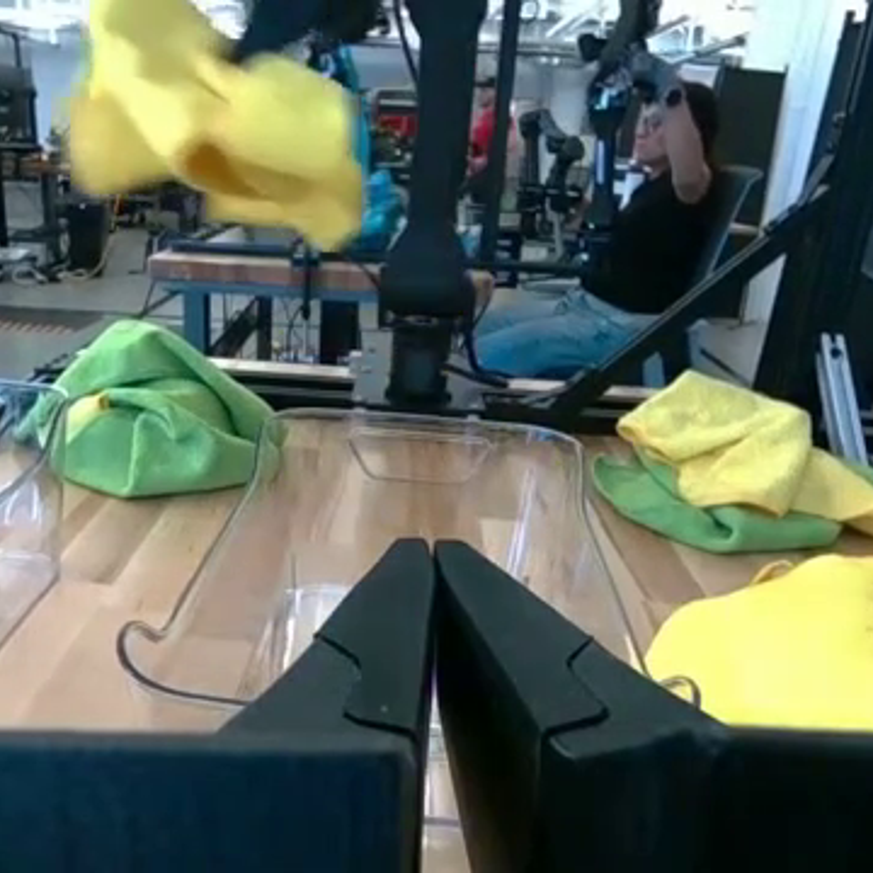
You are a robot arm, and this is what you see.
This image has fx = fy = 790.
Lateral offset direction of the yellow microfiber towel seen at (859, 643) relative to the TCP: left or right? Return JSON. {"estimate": "right"}
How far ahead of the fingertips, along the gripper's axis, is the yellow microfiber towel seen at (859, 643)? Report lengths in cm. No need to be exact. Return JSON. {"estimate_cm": 16}
